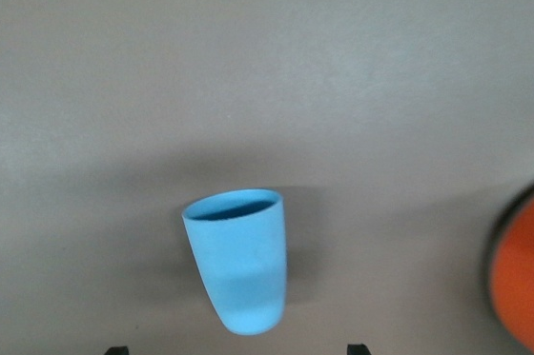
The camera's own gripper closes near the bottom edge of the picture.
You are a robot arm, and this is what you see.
- In the left-right direction, how far is the orange can at (533, 273) from the fingers? [centimetres] Leave out the unit. Positive means left.
= -20.9
- From where this photo was taken, how far away is the cup at (240, 266)? [centimetres] Leave out the unit.
= 27.7
- The orange can at (533, 273) — how far ahead of the fingertips along the approach axis? [centimetres] Leave out the unit.
= 10.2
